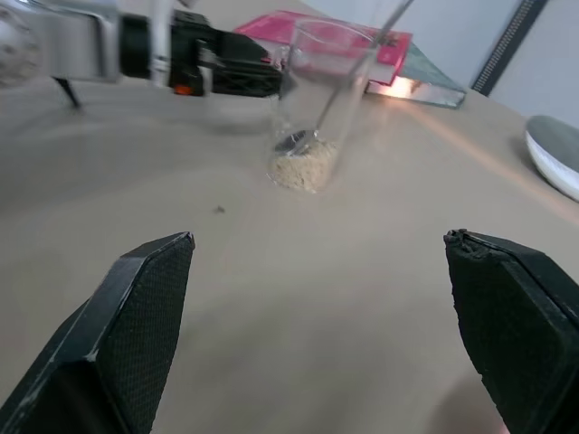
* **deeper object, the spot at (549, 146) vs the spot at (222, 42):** the spot at (549, 146)
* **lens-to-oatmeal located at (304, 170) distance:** 29.6cm
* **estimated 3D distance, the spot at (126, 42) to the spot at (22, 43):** 6.5cm
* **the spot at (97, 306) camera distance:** 6.2cm
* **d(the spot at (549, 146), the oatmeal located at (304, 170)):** 32.3cm
